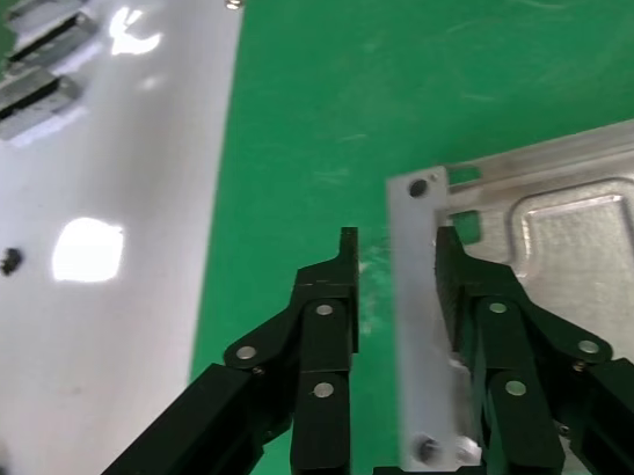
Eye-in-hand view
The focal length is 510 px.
Input: For this image, determine the depth of the plate at pixel (591, 263).
Output: About 168 millimeters.
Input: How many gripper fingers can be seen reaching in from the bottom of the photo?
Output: Two gripper fingers can be seen.
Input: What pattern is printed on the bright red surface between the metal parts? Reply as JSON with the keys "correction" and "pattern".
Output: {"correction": "The surface between the metal parts is green, not red.", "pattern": null}
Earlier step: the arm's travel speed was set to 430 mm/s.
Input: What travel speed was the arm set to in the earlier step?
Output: The arm's travel speed was set to 430 mm/s.
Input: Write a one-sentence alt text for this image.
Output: A robot gripper hovers over a work surface with shiny metal parts on either side.
